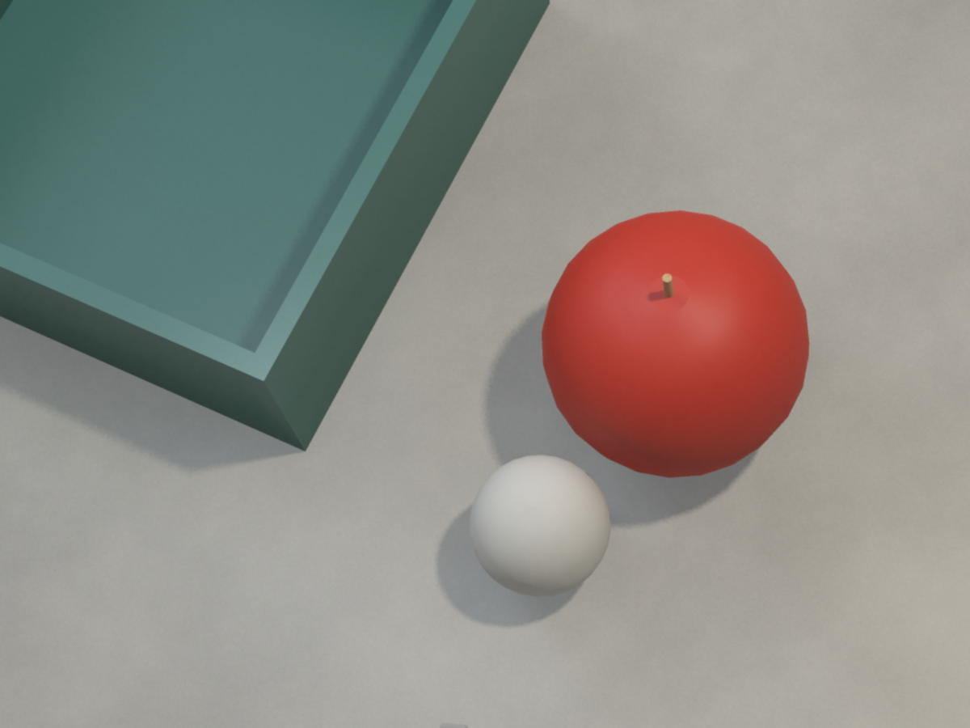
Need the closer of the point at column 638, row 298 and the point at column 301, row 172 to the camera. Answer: The point at column 638, row 298.
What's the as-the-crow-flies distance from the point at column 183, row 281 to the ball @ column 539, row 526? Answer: 0.153 m.
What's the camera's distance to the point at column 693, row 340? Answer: 0.573 m.
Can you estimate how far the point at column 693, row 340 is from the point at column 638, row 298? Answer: 0.019 m.
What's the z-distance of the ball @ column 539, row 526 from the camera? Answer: 0.589 m.
